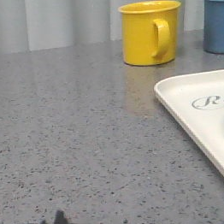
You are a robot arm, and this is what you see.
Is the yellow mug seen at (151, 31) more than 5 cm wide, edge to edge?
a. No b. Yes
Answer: b.
